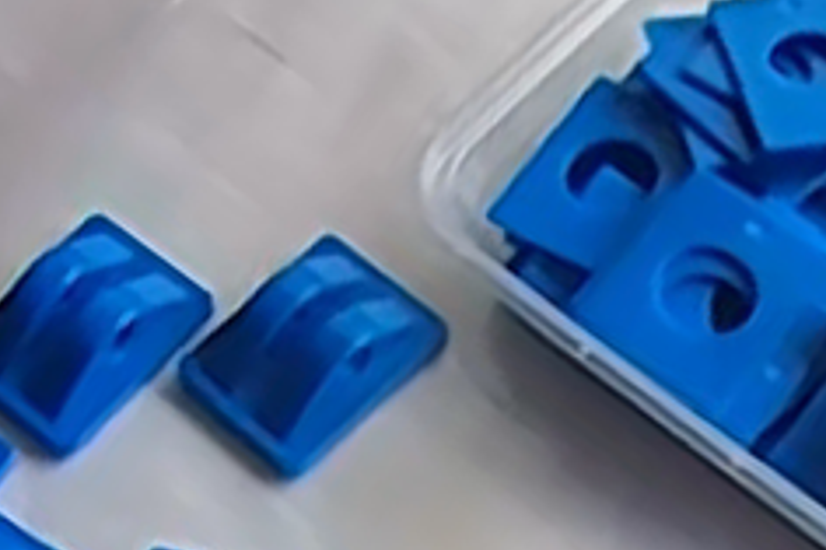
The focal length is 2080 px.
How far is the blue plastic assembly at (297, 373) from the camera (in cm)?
40.1
